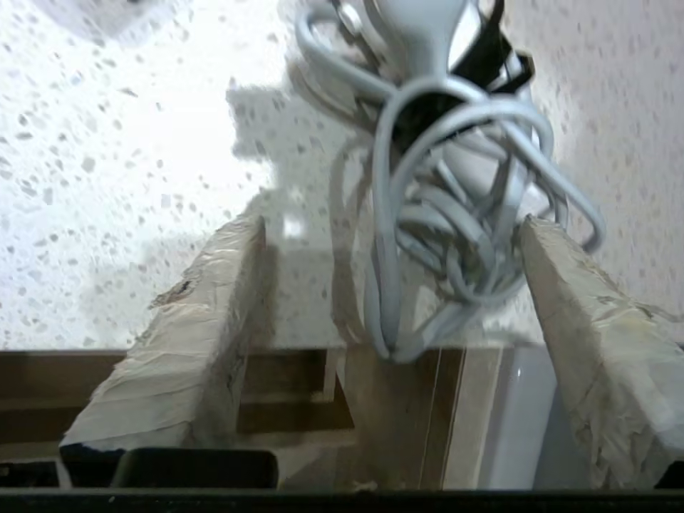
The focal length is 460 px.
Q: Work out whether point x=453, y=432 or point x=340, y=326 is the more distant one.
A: Point x=453, y=432
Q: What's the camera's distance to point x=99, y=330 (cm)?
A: About 16.1 centimetres
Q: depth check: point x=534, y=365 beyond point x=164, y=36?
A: Yes
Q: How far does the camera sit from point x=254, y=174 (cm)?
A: About 15.7 centimetres
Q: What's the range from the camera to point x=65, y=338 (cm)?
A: About 16.1 centimetres
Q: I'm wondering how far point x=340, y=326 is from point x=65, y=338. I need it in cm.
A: About 9.8 centimetres
